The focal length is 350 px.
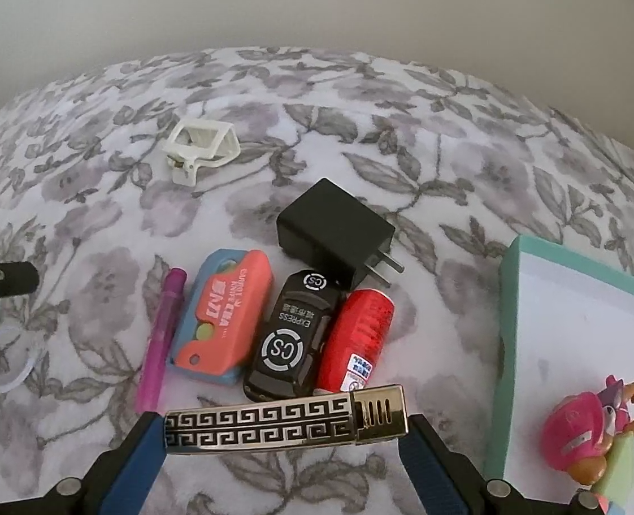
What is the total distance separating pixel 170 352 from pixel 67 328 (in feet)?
0.298

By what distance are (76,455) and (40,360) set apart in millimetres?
72

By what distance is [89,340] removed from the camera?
0.173 meters

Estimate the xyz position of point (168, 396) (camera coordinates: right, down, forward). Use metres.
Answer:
(-0.075, 0.069, 0.154)

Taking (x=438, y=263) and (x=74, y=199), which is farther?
(x=74, y=199)

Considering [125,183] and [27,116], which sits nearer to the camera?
[125,183]

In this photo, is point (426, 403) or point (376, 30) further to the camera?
point (376, 30)

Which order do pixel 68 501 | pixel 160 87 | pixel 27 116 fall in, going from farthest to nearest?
pixel 27 116, pixel 160 87, pixel 68 501

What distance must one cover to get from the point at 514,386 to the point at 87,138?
428mm

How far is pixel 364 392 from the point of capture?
94mm

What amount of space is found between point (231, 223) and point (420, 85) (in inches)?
10.04

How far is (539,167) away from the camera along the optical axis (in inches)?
10.05

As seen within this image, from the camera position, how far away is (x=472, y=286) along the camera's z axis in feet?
0.616

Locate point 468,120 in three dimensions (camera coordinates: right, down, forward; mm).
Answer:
(142, -133, 288)

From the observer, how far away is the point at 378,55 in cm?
37.2

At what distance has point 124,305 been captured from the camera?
0.610 feet

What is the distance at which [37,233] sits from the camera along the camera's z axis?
229mm

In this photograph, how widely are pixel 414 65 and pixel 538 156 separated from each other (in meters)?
0.179

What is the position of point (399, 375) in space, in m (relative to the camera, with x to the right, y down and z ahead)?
(0.041, 0.056, 0.160)

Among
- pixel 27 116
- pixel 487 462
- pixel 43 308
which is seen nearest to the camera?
pixel 487 462

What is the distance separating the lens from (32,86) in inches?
20.16

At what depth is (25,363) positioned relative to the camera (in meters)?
0.163

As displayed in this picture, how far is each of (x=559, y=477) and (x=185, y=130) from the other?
33.3cm
